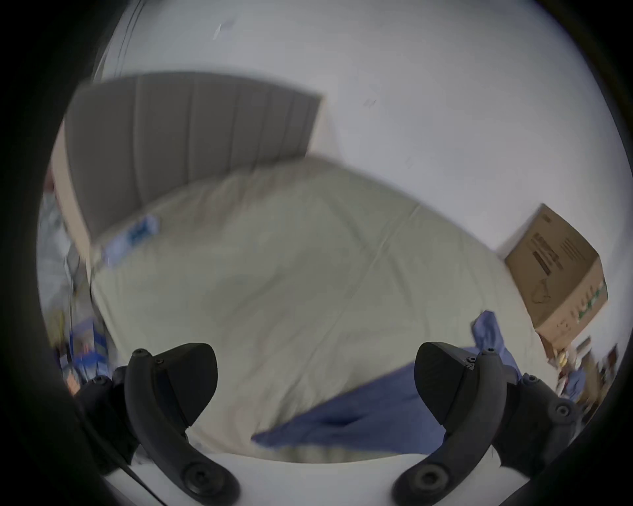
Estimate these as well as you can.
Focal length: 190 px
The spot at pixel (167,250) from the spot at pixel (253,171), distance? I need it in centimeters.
about 49.0 centimetres
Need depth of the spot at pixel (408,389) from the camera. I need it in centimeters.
about 23.0 centimetres
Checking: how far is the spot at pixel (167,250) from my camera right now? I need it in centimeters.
about 30.4 centimetres
